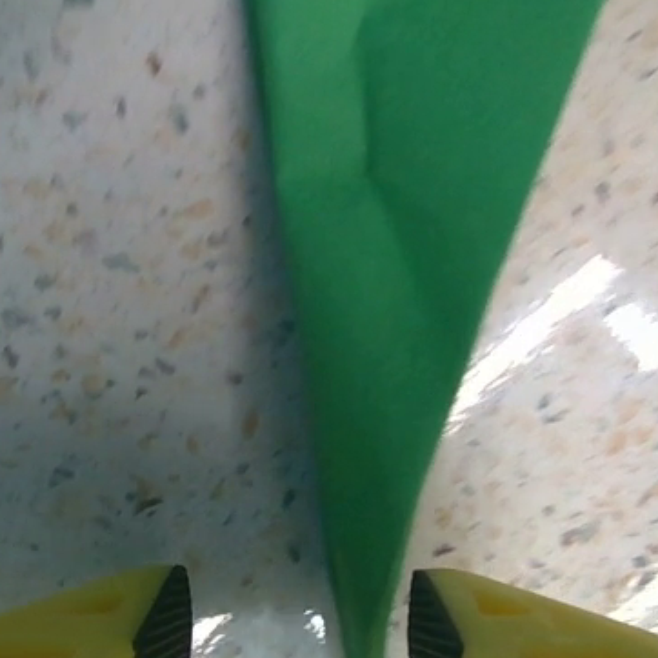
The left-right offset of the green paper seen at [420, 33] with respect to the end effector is 1.5 centimeters right.
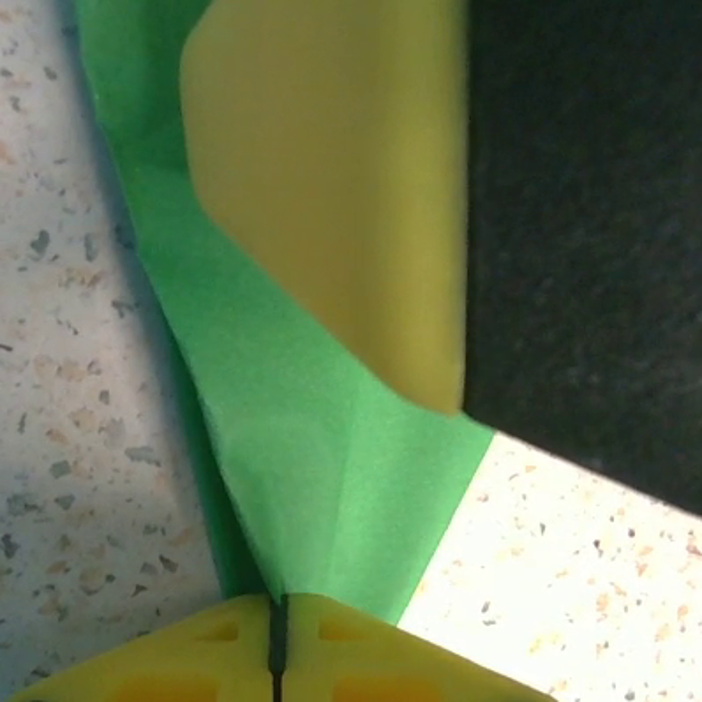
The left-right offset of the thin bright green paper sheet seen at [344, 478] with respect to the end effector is 0.9 centimeters right.
